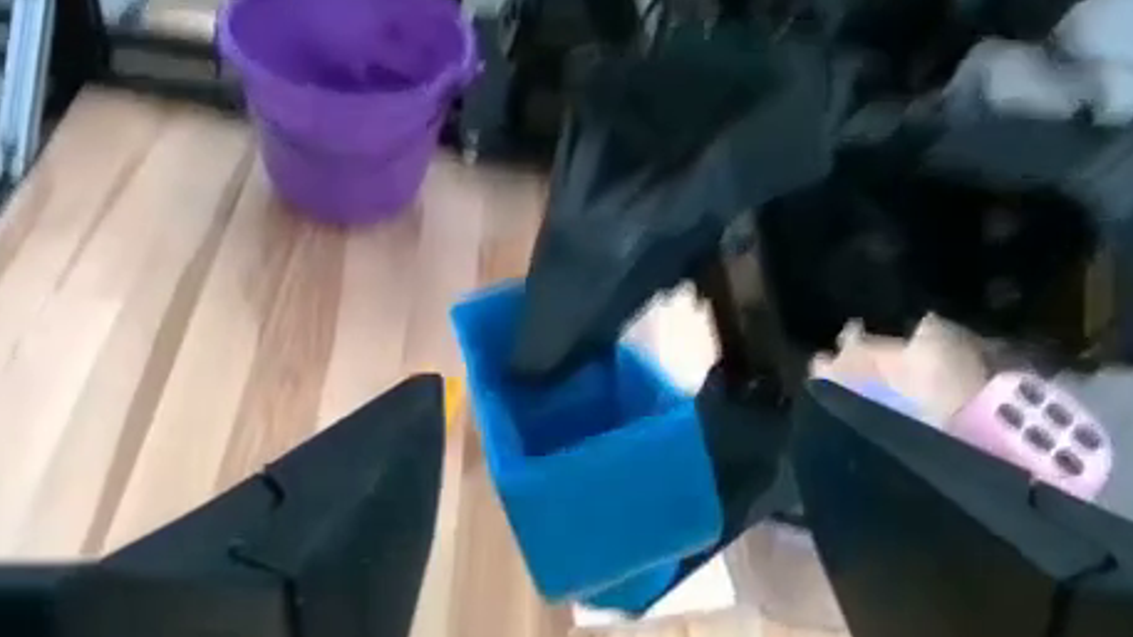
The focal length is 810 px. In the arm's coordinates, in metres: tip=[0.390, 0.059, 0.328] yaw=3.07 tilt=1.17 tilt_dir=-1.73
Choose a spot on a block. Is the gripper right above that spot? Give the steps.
Block: pixel (583, 452)
Going straight down, the gripper lands at: (587, 489)
Gap right in the image ≈ -0.001 m
Gap up in the image ≈ 0.004 m
Image right, in the arm's axes = (cos(yaw), sin(yaw)) = (cos(3.07), sin(3.07)) = (-0.997, 0.072)
Image up, in the arm's axes = (-sin(yaw), cos(yaw)) = (-0.072, -0.997)
Move = gap right * image right + gap up * image up = -0.001 * (-0.997, 0.072) + 0.004 * (-0.072, -0.997) = (0.001, -0.004) m
Goal = tip + move = (0.390, 0.059) + (0.001, -0.004) = (0.391, 0.055) m
Distance to move = sqrt(0.001^2 + (-0.004)^2) = 0.004 m
Lined up (within 0.02 m)? 0.004 < 0.02, so yes
